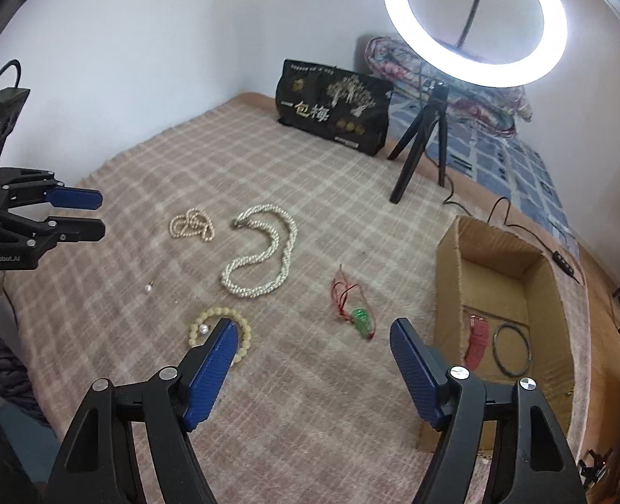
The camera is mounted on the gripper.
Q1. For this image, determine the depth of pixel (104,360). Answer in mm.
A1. Maybe 175 millimeters.

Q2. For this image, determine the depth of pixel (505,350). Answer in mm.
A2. Maybe 214 millimeters.

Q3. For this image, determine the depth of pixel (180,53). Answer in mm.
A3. Maybe 363 millimeters.

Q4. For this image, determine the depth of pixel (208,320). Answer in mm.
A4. Maybe 220 millimeters.

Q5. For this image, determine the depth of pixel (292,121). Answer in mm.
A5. Maybe 476 millimeters.

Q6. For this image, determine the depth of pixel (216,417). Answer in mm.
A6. Maybe 167 millimeters.

